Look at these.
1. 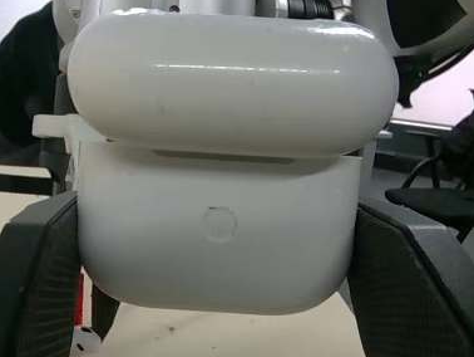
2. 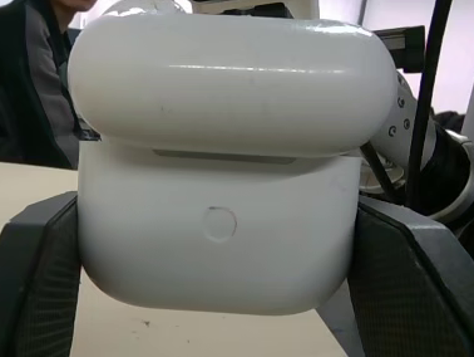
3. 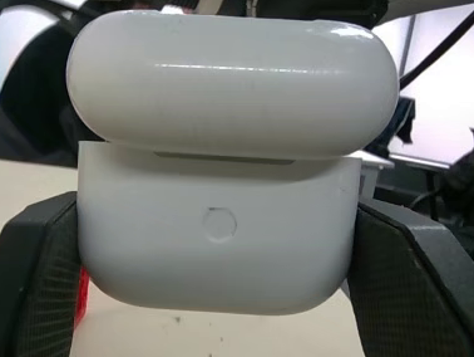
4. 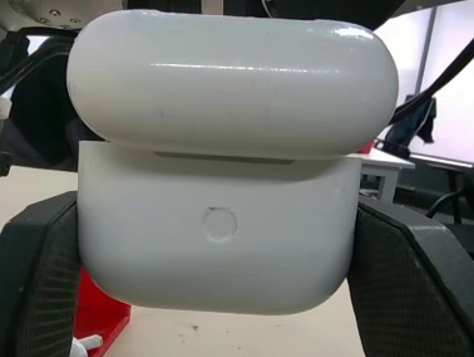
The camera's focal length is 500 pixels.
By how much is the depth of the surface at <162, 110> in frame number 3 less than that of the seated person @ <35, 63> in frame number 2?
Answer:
95.8 centimeters
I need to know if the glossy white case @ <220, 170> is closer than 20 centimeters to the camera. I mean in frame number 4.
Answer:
Yes
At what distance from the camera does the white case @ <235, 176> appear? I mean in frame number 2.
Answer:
8.4 centimeters
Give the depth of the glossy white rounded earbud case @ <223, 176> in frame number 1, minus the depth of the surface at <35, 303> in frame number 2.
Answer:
2.1 centimeters
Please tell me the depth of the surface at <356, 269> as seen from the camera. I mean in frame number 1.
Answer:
9.5 centimeters
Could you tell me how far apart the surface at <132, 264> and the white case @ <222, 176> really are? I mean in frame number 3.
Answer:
2.2 centimeters
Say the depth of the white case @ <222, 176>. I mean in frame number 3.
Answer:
8.4 centimeters
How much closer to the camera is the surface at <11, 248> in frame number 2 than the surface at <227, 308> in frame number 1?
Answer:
2.1 centimeters
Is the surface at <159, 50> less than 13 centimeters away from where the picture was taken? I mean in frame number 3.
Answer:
Yes
